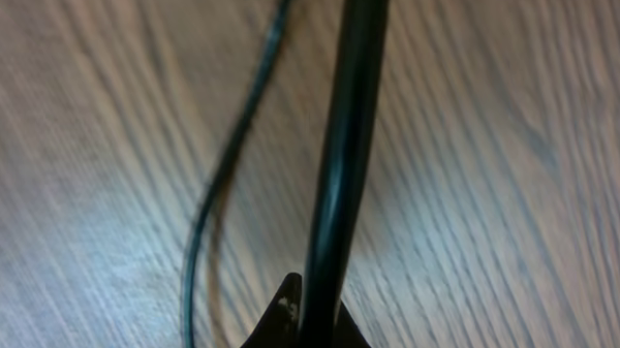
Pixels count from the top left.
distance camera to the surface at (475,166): 5.1 inches
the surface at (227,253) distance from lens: 5.6 inches
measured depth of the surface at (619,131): 4.9 inches
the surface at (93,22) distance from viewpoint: 5.0 inches
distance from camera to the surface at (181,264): 5.6 inches
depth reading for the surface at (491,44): 4.7 inches
